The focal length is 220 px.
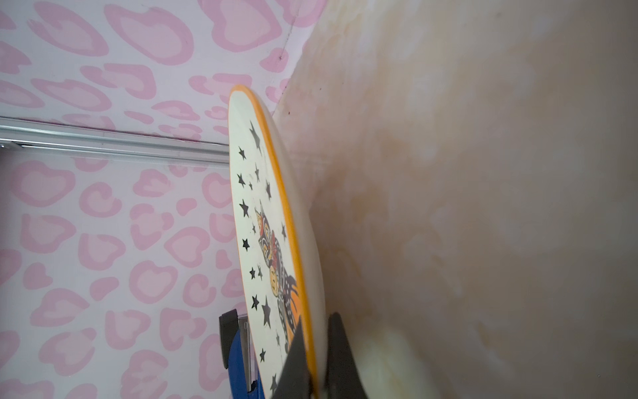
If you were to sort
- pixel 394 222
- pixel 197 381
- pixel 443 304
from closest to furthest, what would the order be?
1. pixel 443 304
2. pixel 394 222
3. pixel 197 381

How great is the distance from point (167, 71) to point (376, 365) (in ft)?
1.138

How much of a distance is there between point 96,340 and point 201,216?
0.238 metres

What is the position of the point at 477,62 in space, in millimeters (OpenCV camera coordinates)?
(49, -40, 69)

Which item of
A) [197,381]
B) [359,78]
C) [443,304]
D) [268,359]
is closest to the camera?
[443,304]

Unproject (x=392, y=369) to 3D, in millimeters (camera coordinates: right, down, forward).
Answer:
(33, 69, 97)

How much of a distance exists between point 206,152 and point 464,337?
0.483 meters

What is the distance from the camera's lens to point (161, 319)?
1.316 ft

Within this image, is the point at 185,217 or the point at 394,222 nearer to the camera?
the point at 394,222

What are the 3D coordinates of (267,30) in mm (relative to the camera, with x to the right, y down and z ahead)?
(-50, -162, 227)

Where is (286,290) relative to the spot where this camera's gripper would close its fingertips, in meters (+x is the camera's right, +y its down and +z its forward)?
(-0.018, 0.002, 0.045)

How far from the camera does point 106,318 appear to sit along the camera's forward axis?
369 mm

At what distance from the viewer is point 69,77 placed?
0.893 ft

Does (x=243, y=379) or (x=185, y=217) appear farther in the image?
(x=185, y=217)

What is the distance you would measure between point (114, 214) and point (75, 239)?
0.061 m

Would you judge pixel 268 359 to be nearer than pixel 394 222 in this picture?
No

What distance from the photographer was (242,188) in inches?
8.58

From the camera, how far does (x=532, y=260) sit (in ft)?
0.185

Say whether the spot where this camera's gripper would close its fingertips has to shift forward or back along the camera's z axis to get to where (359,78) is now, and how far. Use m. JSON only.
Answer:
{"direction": "forward", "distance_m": 0.028}

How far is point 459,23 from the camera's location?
74 millimetres

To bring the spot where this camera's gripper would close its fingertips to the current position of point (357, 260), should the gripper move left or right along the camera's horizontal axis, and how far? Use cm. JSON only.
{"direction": "right", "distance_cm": 2.3}

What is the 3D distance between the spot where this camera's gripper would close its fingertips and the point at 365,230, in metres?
0.049

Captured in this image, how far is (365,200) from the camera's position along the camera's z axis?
116 millimetres

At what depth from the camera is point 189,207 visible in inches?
17.64

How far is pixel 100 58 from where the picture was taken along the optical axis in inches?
9.80

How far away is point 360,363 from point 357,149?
4.20 inches

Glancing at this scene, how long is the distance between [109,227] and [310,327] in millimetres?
485
